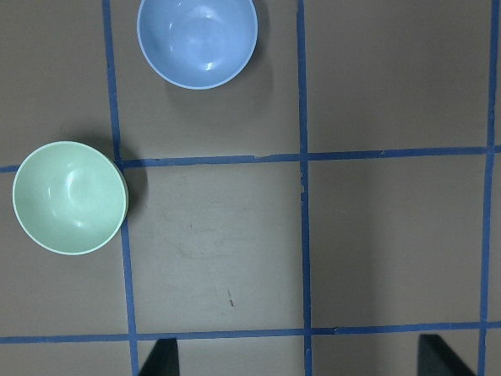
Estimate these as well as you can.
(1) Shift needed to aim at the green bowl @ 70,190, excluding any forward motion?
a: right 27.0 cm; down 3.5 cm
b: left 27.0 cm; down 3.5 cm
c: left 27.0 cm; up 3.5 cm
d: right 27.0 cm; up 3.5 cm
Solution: c
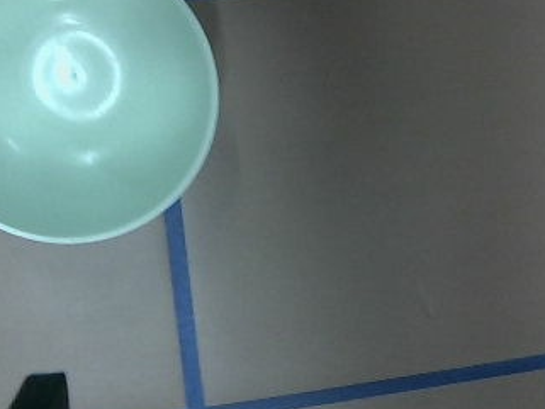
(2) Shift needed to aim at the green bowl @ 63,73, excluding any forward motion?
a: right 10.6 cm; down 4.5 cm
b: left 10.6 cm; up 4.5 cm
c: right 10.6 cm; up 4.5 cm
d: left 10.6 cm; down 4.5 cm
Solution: b
